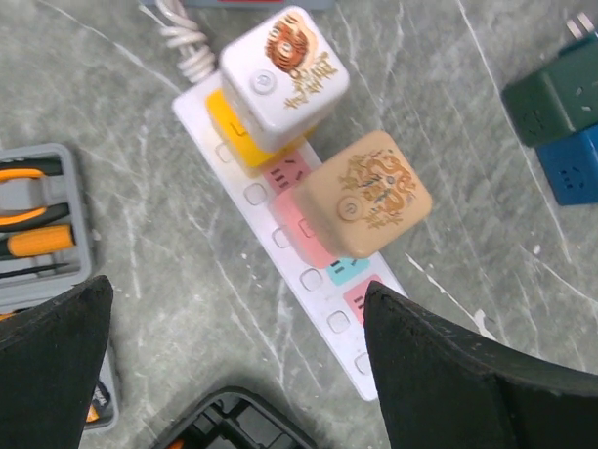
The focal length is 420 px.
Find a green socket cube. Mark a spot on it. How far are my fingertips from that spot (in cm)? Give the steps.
Where the fingertips would meet: pixel (237, 287), depth ≈ 14.9 cm
Green socket cube: pixel (571, 95), depth ≈ 31.6 cm
Forward = object depth - fingertip depth = 31.6 - 14.9 = 16.7 cm
Right of the fingertips ≈ 24.6 cm
Down from the fingertips ≈ -12.5 cm
Total distance = √(forward² + right² + down²) = √(16.7² + 24.6² + (-12.5)²) = 32.3 cm
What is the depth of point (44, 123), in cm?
37.7
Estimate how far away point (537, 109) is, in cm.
33.8
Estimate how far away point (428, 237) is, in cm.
37.8
